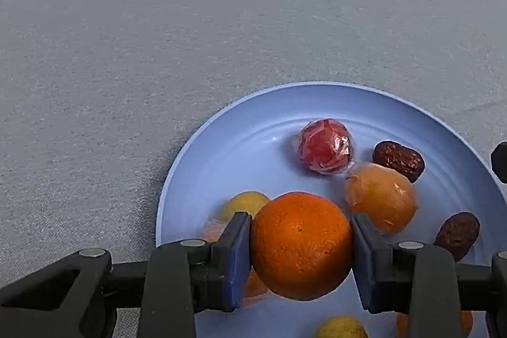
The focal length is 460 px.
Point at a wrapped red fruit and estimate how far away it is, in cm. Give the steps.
Location: (325, 146)
Edge pixels: (321, 119), (328, 175)
Span in the image = √((328 − 321)² + (175 − 119)²) = 56 px
Physical span ≈ 3.2 cm
Distance = focal length × physical span ÷ span in the image = 460 × 3.2 ÷ 56 = 26.3 cm
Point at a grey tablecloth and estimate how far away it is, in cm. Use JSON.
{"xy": [8, 132], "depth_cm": 24.5}
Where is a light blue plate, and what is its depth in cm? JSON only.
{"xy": [256, 126], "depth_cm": 27.2}
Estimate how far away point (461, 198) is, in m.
0.272
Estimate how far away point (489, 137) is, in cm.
32.1
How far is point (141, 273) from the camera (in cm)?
9.6
